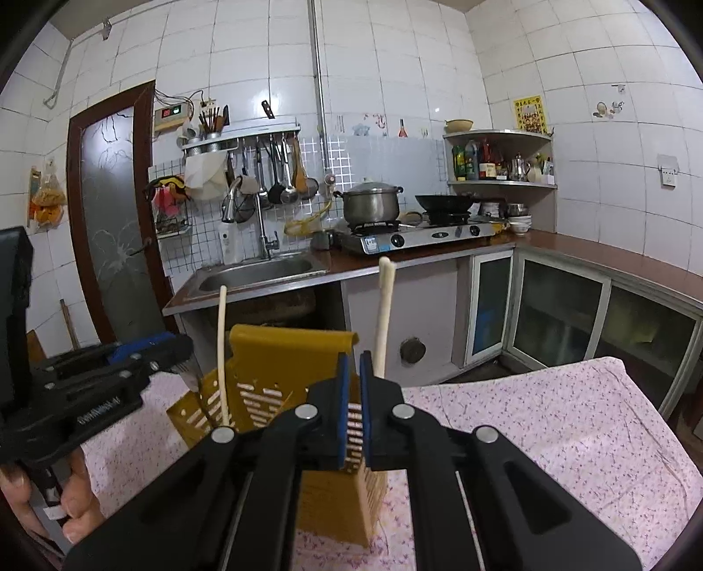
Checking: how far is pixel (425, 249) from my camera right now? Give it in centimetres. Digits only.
105.7

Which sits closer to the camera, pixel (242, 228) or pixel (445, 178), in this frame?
pixel (242, 228)

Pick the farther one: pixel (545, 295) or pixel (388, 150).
pixel (388, 150)

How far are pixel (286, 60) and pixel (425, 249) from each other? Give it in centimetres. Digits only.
127.2

